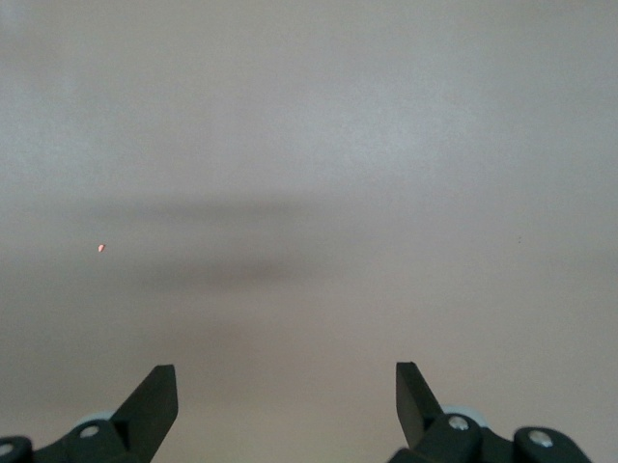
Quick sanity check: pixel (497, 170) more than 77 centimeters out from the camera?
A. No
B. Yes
A
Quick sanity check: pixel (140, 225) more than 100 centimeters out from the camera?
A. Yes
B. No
B
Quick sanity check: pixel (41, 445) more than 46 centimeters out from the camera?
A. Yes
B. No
A
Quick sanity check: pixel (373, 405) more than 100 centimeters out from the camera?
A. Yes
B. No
B
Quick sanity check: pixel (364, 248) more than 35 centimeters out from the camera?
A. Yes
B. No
A
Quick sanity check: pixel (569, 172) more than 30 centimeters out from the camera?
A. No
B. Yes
B
